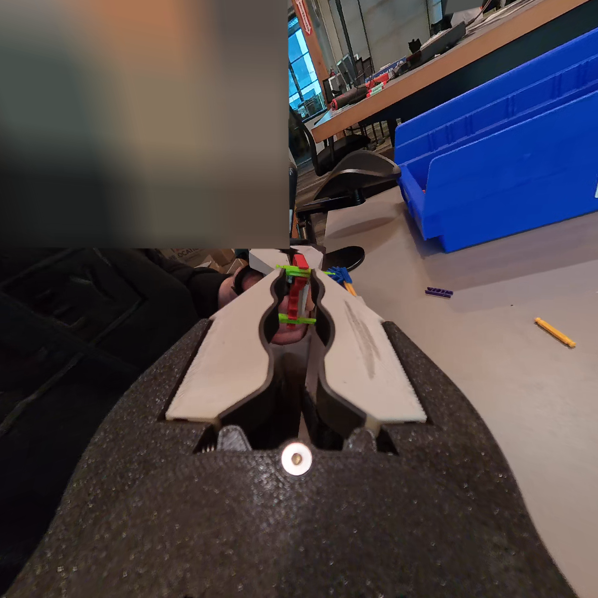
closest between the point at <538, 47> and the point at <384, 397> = point at <384, 397>
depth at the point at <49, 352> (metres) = 0.157
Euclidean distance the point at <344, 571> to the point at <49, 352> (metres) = 0.202
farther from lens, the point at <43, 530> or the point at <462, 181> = point at <462, 181>
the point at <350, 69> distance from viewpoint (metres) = 3.275
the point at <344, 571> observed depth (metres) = 0.038
